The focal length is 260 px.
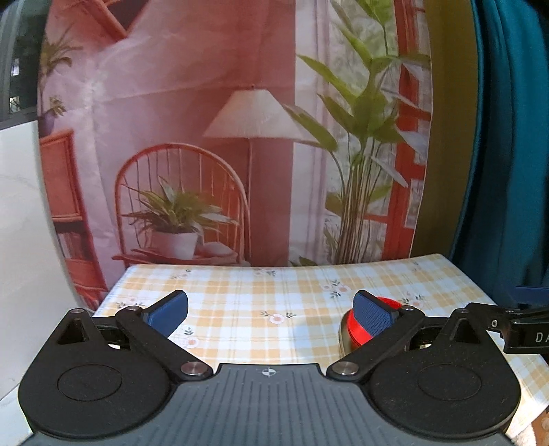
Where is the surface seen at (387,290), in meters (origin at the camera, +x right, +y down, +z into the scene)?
(0.275, 0.137, 0.545)

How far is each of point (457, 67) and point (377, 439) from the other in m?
0.956

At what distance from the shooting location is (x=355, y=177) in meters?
0.637

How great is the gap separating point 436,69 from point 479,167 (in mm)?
349

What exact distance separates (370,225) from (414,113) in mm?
344

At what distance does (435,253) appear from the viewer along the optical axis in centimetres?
78.4

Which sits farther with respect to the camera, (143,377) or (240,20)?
(240,20)

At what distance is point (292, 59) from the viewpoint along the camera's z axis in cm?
51.4

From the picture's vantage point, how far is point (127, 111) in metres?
0.556

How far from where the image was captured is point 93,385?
4.4 cm

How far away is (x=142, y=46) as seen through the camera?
1.582 feet

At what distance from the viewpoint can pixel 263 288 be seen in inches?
22.57

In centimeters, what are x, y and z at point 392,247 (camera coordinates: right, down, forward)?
(36.7, 4.7, 71.1)

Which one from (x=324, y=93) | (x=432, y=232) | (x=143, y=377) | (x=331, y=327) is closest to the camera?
(x=143, y=377)

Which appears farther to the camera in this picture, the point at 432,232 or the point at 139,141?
the point at 432,232

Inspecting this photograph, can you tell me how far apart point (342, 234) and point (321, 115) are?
0.328 meters

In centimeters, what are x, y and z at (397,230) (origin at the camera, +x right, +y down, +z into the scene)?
(37.5, -0.5, 69.2)

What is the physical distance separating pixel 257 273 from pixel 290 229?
16.0 centimetres

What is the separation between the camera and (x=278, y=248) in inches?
28.80

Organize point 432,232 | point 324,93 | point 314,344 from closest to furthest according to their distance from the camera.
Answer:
point 314,344
point 324,93
point 432,232

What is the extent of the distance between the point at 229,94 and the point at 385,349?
0.622m

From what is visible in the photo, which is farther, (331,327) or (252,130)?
(252,130)

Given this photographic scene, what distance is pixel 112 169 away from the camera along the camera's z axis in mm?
621
